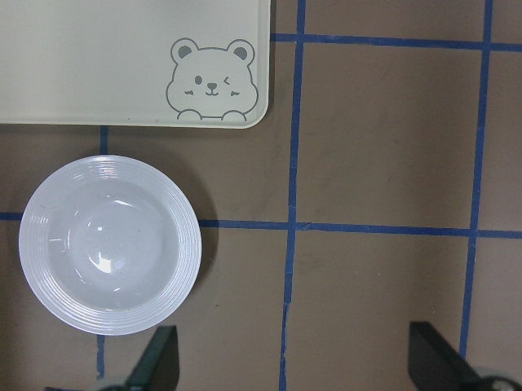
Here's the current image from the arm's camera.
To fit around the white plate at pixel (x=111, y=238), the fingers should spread 22.2 centimetres.
